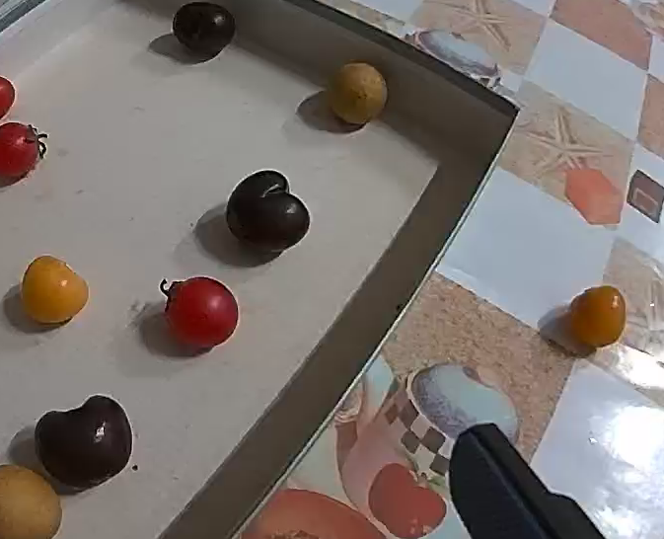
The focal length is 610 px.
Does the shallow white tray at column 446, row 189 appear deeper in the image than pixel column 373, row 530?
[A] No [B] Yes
B
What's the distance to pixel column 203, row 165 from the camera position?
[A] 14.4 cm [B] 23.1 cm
B
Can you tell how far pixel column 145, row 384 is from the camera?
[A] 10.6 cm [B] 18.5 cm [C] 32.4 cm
B
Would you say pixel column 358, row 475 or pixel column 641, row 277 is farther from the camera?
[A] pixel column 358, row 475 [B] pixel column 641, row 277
B
